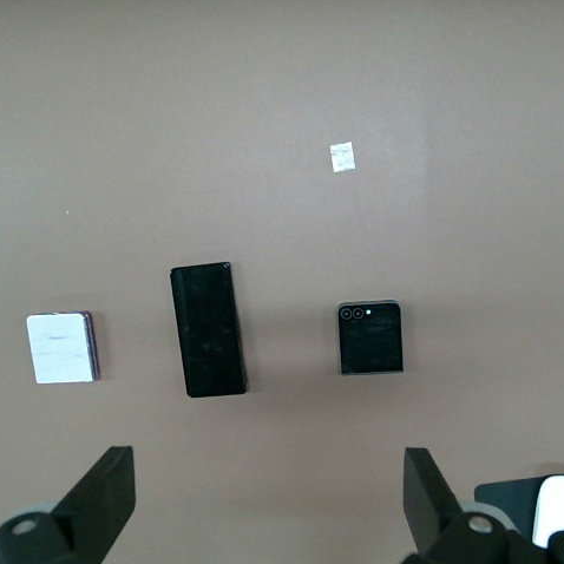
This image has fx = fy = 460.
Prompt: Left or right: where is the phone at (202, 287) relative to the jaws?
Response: Left.

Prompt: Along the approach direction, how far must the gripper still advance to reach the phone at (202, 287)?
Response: 14.6 in.

